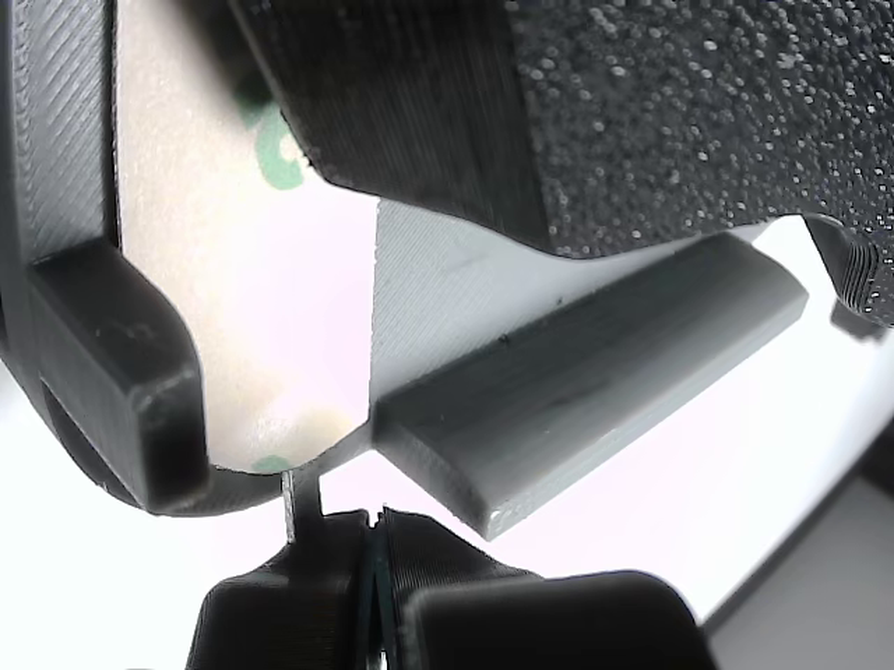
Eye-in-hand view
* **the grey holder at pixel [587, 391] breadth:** 2.3 centimetres
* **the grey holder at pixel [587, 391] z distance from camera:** 13.2 centimetres
